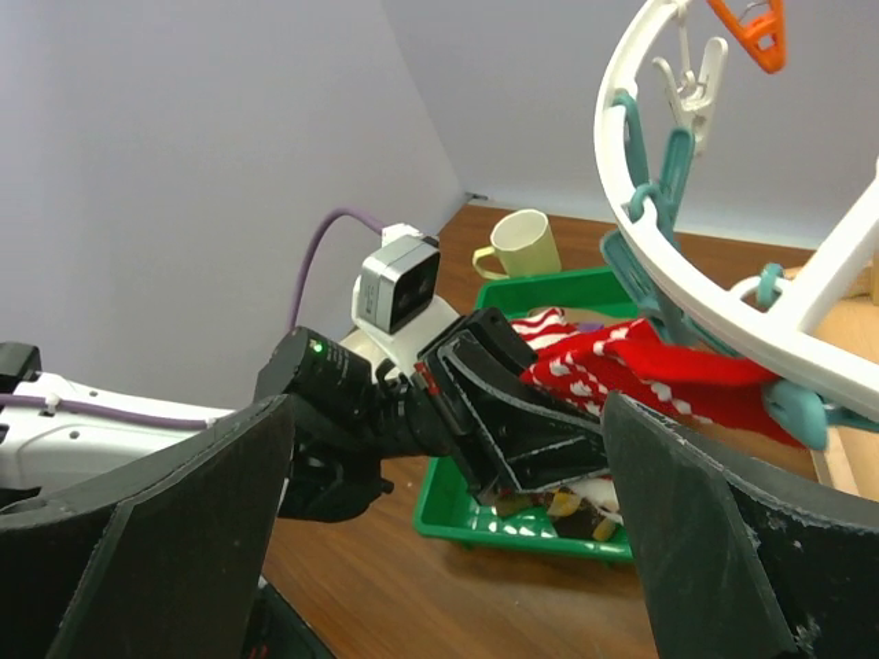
The remaining forward travel before the fingers are even with the stretched sock at pixel (646, 364) is 3.6 centimeters.
The stretched sock at pixel (646, 364) is positioned to the gripper's right.
